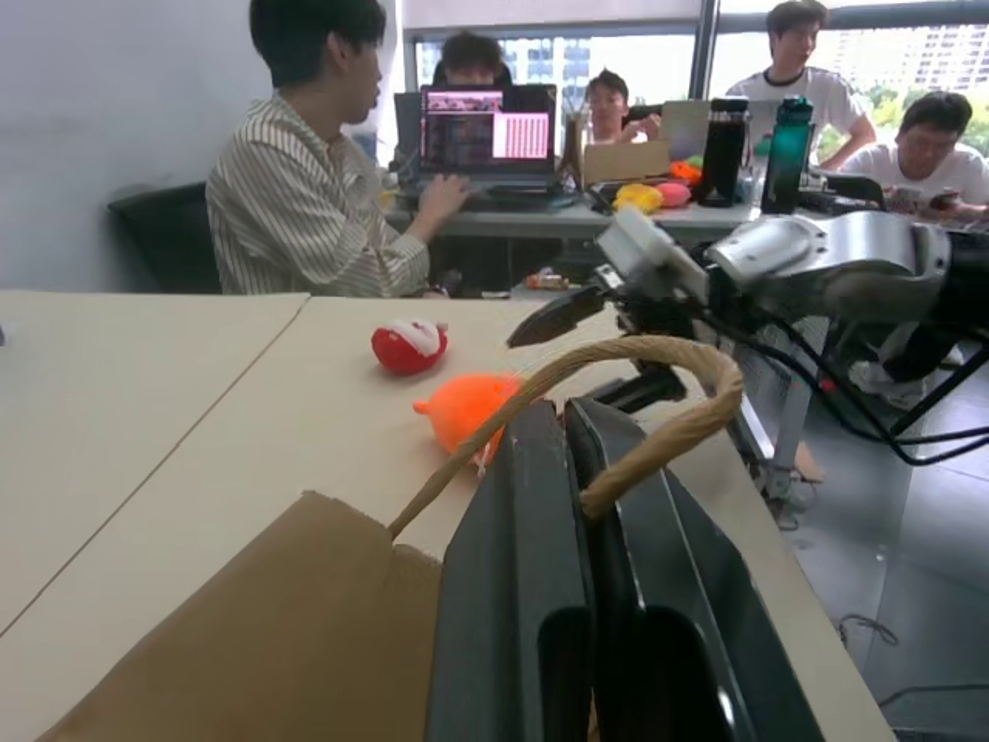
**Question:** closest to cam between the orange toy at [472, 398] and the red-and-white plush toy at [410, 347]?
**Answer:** the orange toy

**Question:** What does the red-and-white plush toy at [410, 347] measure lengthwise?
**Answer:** roughly 2.7 inches

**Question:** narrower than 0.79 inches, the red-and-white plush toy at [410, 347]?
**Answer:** no

